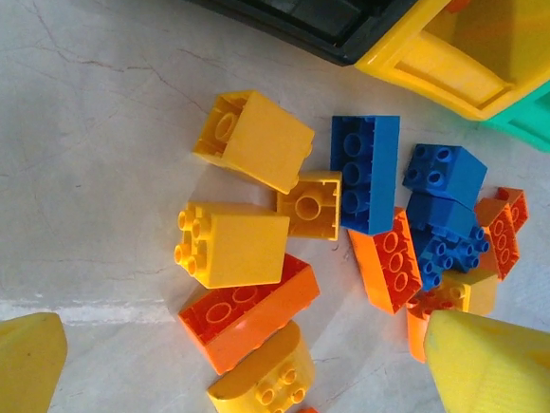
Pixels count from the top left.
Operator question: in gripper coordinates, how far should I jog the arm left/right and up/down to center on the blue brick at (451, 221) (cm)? 13.6 centimeters right, then 5.1 centimeters down
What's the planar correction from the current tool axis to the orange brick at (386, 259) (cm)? 8.9 centimeters right, then 6.7 centimeters down
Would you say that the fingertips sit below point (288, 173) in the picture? yes
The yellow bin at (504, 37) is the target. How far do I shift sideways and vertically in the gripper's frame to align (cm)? 16.1 centimeters right, then 5.7 centimeters up
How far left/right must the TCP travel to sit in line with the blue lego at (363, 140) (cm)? 6.5 centimeters right
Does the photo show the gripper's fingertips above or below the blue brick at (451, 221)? below
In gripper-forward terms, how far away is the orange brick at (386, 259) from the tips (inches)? approx. 4.7 inches
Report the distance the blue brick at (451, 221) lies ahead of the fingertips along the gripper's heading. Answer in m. approx. 0.138 meters
